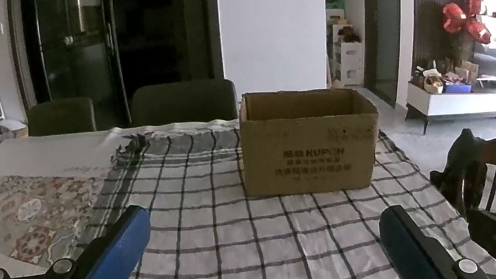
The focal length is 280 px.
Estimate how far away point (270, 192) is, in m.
0.486
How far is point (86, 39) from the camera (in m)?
1.487
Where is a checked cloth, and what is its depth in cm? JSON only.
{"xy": [250, 273], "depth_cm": 33.7}
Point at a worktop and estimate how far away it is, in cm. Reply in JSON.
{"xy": [55, 157], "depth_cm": 67.0}
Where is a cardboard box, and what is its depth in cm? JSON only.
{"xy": [308, 143], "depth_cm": 44.4}
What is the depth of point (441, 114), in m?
2.132
